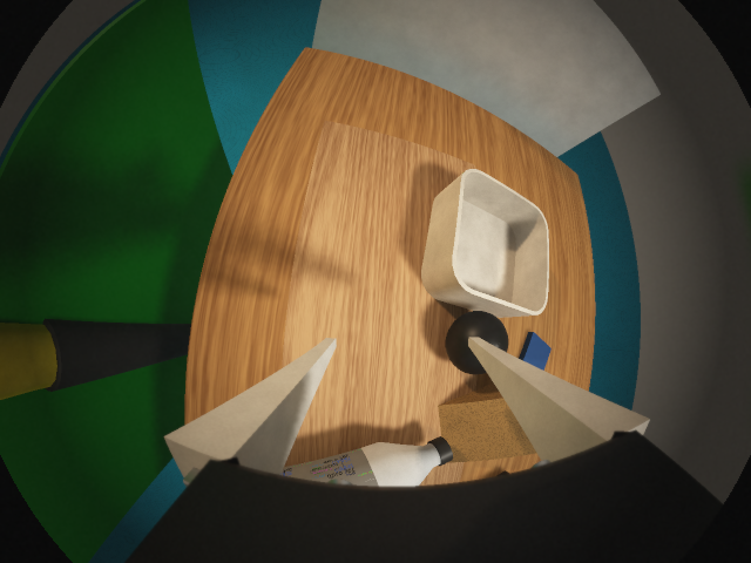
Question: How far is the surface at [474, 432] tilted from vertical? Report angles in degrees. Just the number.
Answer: 50

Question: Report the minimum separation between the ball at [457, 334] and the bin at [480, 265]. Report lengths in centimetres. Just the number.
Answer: 0.6

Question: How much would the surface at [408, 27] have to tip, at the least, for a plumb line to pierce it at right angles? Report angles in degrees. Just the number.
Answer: 90

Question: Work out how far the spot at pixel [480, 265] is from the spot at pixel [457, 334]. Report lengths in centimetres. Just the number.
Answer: 11.1

